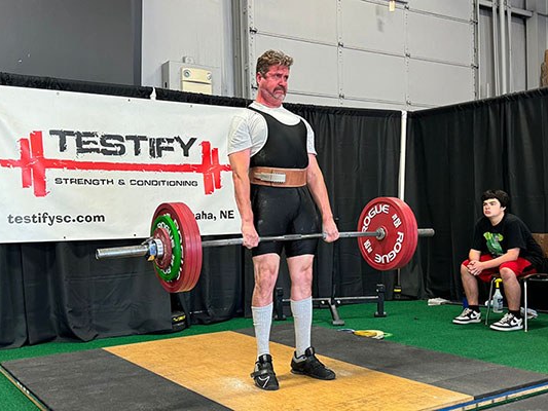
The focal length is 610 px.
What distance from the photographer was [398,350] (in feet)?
11.0

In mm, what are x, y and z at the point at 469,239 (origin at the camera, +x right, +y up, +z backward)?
(1748, -308, -5479)

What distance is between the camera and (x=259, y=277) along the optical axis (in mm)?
2747

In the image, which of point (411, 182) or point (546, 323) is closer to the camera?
point (546, 323)

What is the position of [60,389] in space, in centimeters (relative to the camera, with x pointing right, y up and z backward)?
(-95, -82, -270)

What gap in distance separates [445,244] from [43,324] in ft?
11.8

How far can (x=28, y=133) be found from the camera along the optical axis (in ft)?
13.1

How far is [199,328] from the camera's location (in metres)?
4.63

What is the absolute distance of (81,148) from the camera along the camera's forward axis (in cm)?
416

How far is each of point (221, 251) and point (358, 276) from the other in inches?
57.3

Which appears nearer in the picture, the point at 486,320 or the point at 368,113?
the point at 486,320

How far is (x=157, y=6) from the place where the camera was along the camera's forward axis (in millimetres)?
5493

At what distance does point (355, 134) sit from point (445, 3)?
262 cm

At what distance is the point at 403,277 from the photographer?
5.85 meters

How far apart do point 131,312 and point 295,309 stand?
1.97m

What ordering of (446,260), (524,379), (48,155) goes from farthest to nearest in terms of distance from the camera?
(446,260) → (48,155) → (524,379)

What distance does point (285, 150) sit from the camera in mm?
2767

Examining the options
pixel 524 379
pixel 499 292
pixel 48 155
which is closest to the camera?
pixel 524 379

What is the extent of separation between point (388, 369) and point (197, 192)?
220 cm

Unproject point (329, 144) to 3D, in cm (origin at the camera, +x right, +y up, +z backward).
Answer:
(51, 56, -557)

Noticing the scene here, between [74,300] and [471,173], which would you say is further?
[471,173]

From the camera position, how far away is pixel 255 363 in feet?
9.66

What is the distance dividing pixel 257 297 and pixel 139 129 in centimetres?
209
